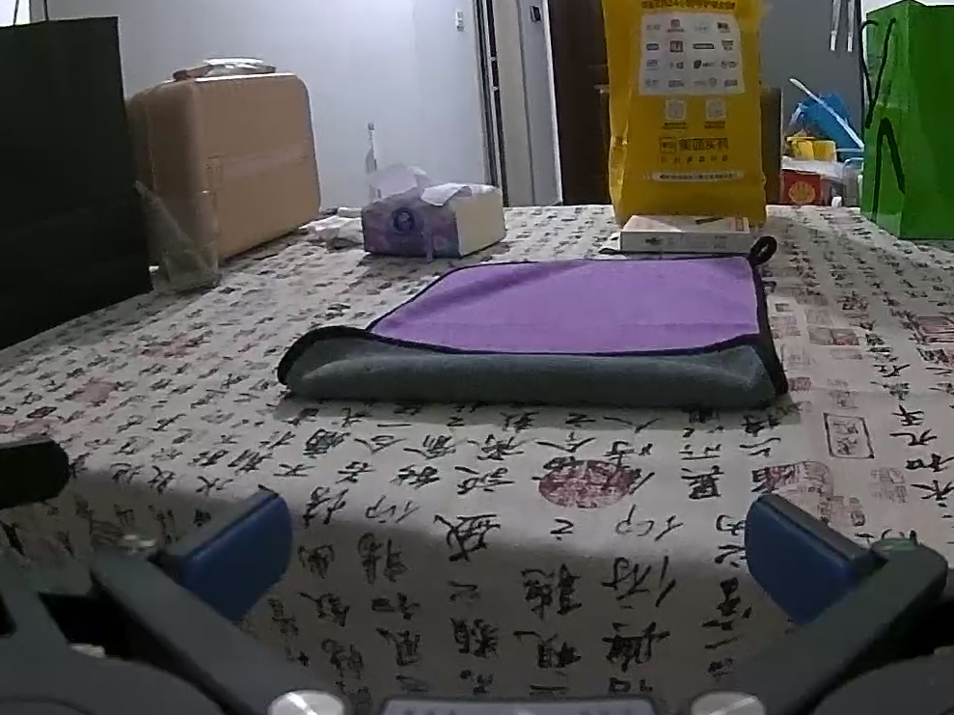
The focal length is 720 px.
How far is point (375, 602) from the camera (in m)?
0.298
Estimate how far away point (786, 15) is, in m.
2.956
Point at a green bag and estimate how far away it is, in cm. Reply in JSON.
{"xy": [917, 129], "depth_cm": 67.8}
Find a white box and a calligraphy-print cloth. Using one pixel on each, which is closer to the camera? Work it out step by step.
White box: pixel (650, 233), depth ≈ 71.1 cm
Calligraphy-print cloth: pixel (516, 552), depth ≈ 27.1 cm
Compare the depths: 27.1 < 71.1
Answer: calligraphy-print cloth
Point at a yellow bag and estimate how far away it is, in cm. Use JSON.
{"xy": [682, 29], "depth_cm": 72.7}
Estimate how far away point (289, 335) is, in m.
0.554
